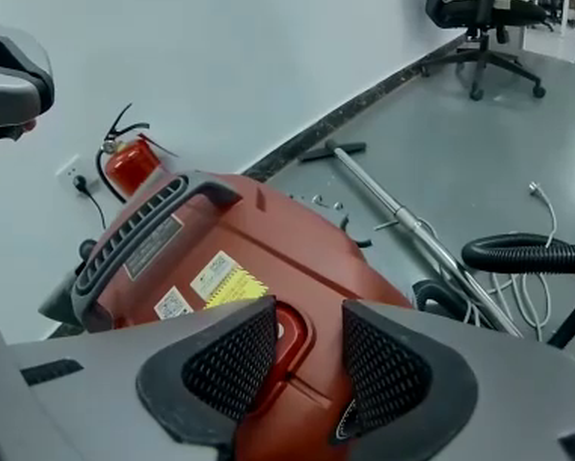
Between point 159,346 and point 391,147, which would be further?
point 391,147

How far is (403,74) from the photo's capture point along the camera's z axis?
3.217 ft

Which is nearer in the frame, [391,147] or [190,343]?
[190,343]

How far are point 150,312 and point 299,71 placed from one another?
0.828m

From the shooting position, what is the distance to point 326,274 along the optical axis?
0.131 meters

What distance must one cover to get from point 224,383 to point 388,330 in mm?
65

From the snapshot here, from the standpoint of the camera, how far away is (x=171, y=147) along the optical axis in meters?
0.612

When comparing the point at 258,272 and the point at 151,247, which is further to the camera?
the point at 151,247

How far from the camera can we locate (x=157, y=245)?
0.170 m

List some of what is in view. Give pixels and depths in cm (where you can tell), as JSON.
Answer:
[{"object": "black hose", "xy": [530, 250]}, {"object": "power switch", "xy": [292, 346], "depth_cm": 11.8}]

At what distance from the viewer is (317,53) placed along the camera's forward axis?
673mm

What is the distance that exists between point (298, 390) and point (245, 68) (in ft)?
2.488

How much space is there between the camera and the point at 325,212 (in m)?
0.244

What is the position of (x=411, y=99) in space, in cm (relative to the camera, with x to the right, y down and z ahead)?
(62.0, -63.9, 91.3)

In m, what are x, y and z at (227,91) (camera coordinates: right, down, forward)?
(-0.193, -0.415, 0.602)

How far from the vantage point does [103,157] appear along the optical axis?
472mm

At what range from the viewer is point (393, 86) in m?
0.981

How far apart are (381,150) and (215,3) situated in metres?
0.735
